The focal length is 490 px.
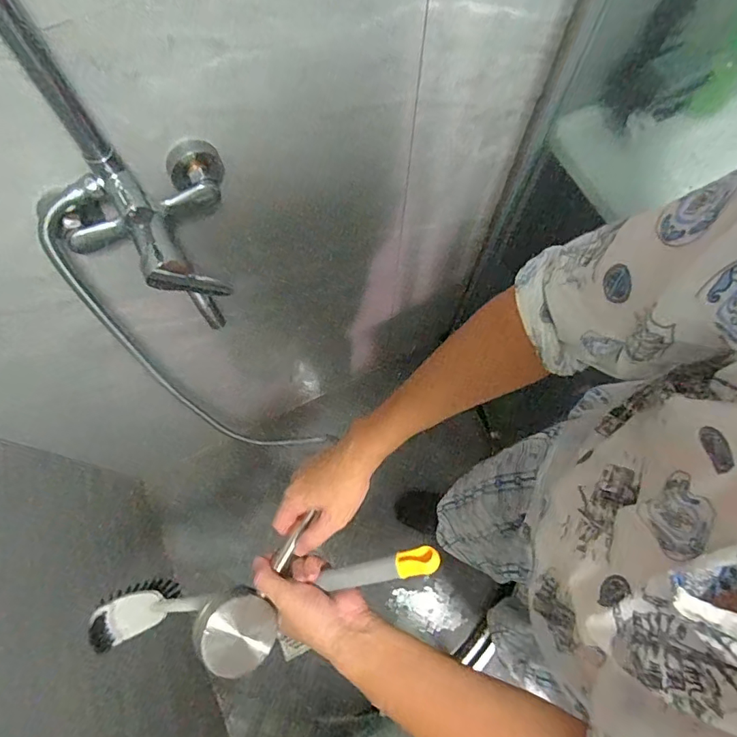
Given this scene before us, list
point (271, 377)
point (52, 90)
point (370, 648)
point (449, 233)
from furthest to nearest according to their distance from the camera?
1. point (271, 377)
2. point (449, 233)
3. point (370, 648)
4. point (52, 90)

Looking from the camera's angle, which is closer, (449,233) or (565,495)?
(565,495)

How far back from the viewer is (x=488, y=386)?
475 millimetres

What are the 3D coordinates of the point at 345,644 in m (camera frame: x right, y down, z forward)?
(-0.021, 0.249, 0.442)

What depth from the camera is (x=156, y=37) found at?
0.424m

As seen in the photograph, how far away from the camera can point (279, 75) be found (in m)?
0.509

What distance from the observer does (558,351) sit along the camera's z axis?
40.3 cm

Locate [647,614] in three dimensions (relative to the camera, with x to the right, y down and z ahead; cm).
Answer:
(16.5, 14.5, 29.0)

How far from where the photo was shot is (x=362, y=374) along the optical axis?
4.335 ft

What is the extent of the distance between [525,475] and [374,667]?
29.3cm

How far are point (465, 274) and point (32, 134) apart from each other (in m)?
0.783

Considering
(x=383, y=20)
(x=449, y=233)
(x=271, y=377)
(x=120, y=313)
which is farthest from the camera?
(x=271, y=377)

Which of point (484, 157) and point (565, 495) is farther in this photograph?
point (484, 157)

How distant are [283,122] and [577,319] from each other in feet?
1.346

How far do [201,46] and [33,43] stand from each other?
0.149m

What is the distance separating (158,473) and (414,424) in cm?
109.8

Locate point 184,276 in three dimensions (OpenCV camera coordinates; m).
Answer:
(-0.199, -0.099, 0.530)

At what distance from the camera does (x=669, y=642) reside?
27.1 centimetres

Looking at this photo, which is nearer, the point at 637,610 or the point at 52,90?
the point at 637,610

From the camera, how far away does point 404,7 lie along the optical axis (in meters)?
0.514

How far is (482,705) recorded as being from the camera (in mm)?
385

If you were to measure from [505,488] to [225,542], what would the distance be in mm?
1023

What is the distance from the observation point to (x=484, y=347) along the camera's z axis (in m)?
0.462
